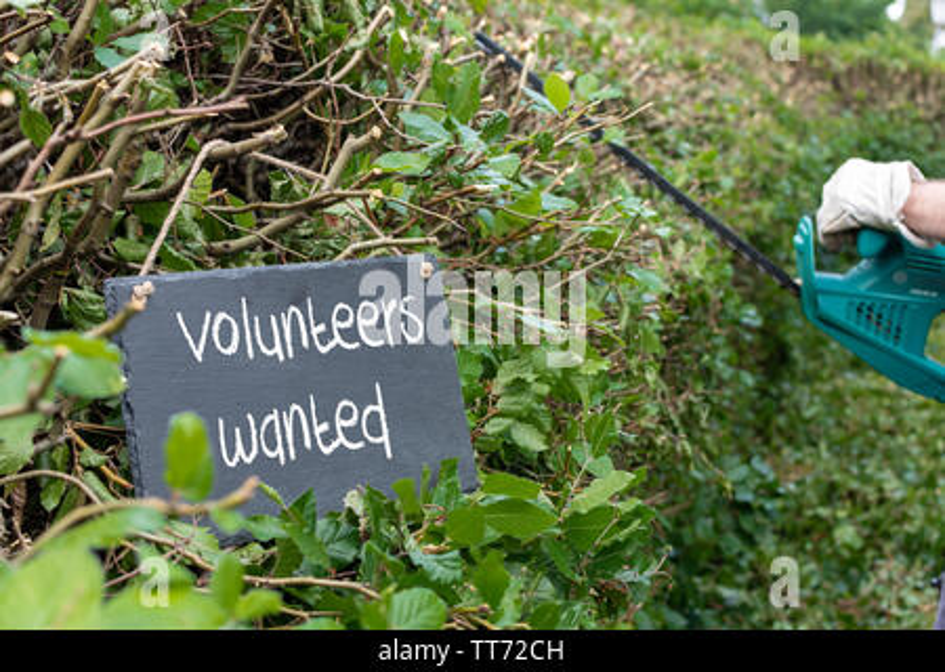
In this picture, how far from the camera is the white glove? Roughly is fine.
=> 1.7 metres.
